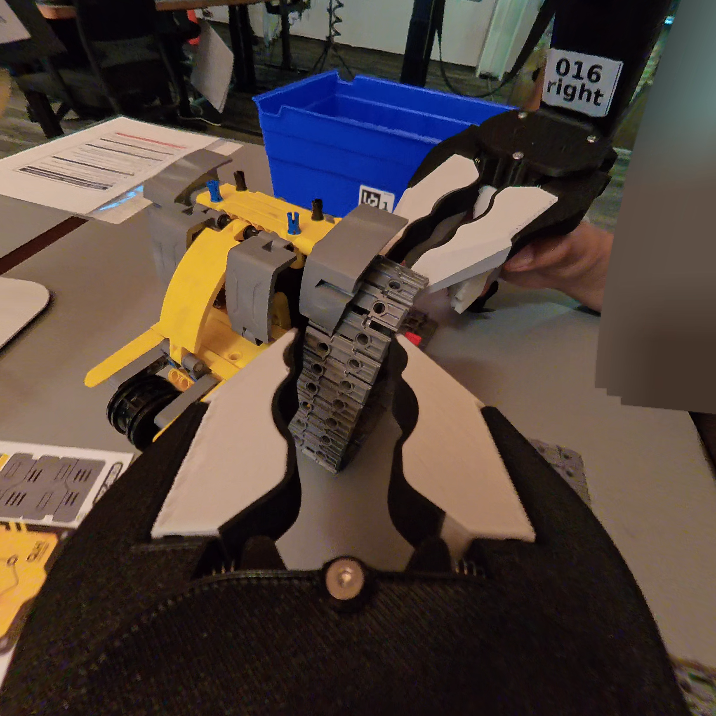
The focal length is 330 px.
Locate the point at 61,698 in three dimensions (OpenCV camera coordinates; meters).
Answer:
(-0.038, 0.044, 0.040)

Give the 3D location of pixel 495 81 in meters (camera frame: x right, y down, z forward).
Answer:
(1.874, -3.770, 4.732)

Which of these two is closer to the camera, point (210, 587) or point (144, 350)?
point (210, 587)

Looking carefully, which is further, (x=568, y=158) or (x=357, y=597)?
(x=568, y=158)

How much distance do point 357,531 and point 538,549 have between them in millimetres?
140

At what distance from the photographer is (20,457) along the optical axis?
185mm

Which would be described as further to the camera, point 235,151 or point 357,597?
point 235,151

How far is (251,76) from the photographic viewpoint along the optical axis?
3.435 meters

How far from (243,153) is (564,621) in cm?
61.8

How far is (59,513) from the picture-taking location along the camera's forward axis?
16.9 centimetres

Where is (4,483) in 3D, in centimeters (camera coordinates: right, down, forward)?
(-19.3, 6.9, 17.5)

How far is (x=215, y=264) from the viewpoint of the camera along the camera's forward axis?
0.141m

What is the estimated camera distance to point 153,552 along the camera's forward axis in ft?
0.187

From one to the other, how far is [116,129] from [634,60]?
2.143 ft

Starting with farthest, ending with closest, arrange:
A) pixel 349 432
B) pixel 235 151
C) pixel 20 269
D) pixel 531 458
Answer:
pixel 235 151 → pixel 20 269 → pixel 349 432 → pixel 531 458

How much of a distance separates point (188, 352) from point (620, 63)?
0.244 meters

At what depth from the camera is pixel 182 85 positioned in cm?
244.9

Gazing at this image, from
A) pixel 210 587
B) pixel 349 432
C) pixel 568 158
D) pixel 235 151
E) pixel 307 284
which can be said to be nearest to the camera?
pixel 210 587

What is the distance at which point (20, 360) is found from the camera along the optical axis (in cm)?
22.7

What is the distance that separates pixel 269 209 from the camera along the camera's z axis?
0.155 metres

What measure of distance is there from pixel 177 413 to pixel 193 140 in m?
0.562

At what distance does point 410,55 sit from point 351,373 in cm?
165.8

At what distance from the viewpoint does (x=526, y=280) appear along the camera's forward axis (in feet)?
0.826
